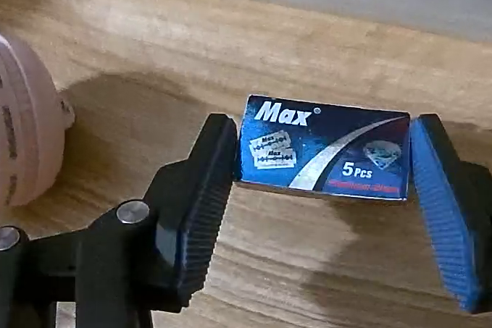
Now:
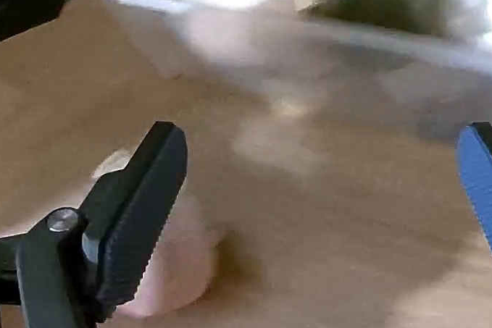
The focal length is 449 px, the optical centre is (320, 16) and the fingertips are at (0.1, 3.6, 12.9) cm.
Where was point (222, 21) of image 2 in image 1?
out of view
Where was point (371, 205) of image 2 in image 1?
[245, 78]
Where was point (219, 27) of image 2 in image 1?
out of view
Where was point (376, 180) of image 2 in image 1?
[252, 52]
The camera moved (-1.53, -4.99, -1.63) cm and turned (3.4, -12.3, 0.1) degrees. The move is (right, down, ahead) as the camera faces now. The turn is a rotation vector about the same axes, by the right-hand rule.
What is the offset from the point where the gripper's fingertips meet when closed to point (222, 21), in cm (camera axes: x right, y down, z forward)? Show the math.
Match in image 1: out of view, so can't triangulate
Estimated depth ≈ 18.3 cm
Right of the camera = (x - centre x) · depth / focal length = (222 - 320) · 18.3 / 449 = -4.0 cm
Down from the camera = (y - centre y) · depth / focal length = (21 - 16) · 18.3 / 449 = 0.2 cm
Offset = (right, down, depth) - fingertips = (-4.0, 0.2, 18.3) - (0.1, 3.6, 12.9) = (-4.1, -3.4, 5.4) cm
Between the fingers? no
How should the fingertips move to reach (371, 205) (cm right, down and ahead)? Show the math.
Match in image 1: (245, 78)
Lens distortion: too large to triangulate
Estimated depth ≈ 18.4 cm
Right of the camera ≈ 2.2 cm
Down from the camera ≈ 8.3 cm
Offset = (right, down, depth) - fingertips = (2.2, 8.3, 18.4) - (0.1, 3.6, 12.9) = (2.1, 4.7, 5.5) cm
Between the fingers? no
